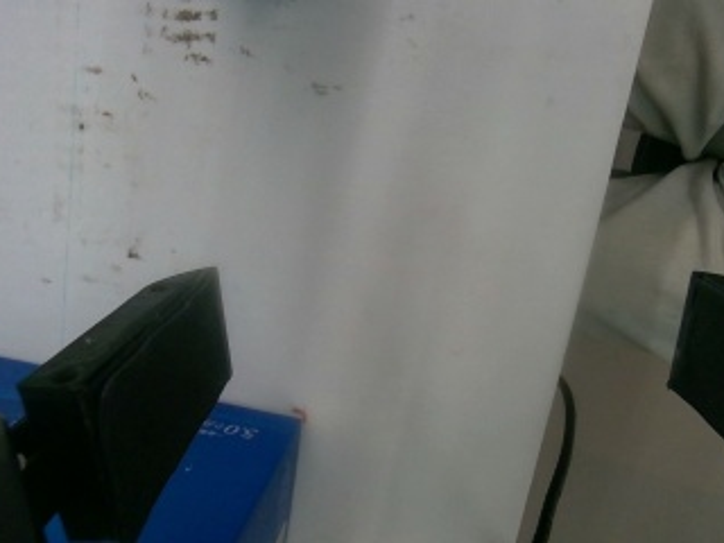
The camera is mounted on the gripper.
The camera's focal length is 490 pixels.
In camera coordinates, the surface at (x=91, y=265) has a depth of 11.7 inches.
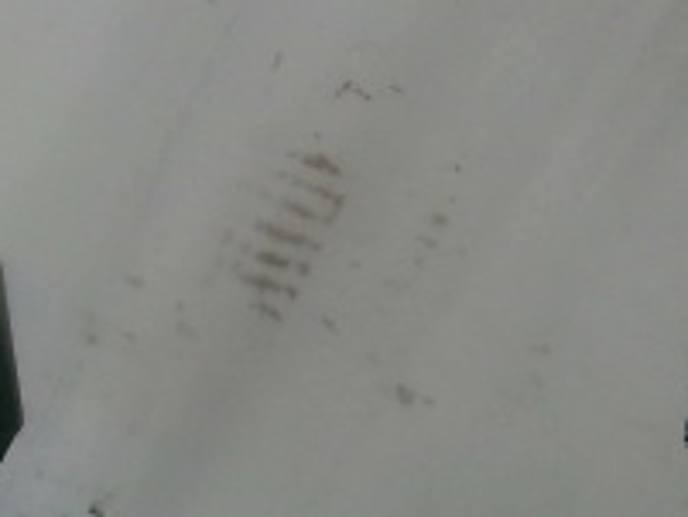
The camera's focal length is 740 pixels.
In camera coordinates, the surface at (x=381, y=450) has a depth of 12.4 inches.
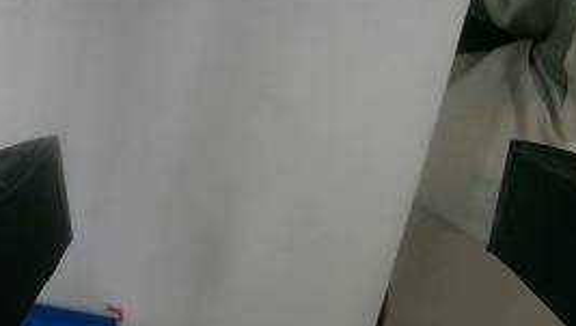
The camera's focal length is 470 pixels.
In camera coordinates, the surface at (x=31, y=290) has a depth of 3.0 inches.
